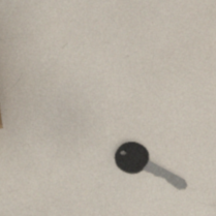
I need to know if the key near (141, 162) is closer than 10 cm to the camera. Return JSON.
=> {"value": false}
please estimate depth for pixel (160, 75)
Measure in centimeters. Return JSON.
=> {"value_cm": 28.5}
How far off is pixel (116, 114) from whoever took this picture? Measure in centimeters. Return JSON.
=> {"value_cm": 27.1}
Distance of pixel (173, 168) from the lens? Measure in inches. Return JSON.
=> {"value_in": 9.7}
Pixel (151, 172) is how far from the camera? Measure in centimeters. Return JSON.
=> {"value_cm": 24.4}
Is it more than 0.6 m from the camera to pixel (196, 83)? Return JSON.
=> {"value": false}
